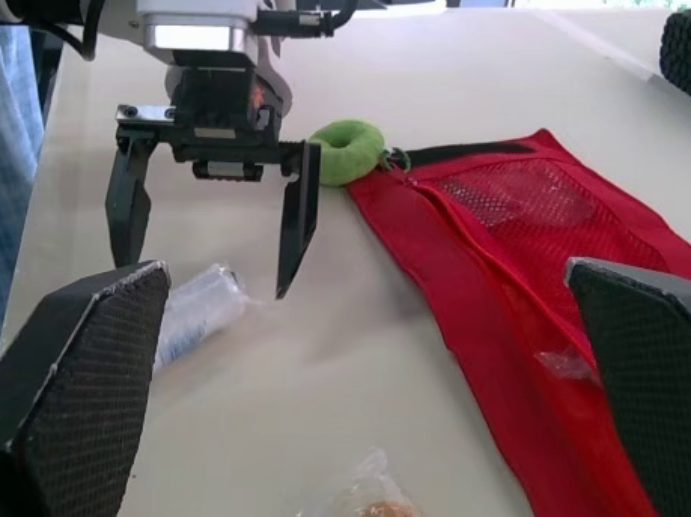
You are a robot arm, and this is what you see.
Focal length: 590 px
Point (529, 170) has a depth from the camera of 40.8 centimeters.
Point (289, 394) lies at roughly 26.5 centimeters from the camera.
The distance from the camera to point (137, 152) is 28.8 centimeters.
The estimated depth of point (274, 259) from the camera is 33.6 centimeters.
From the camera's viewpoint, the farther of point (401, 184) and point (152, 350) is point (401, 184).
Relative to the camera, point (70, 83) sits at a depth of 50.1 centimeters.
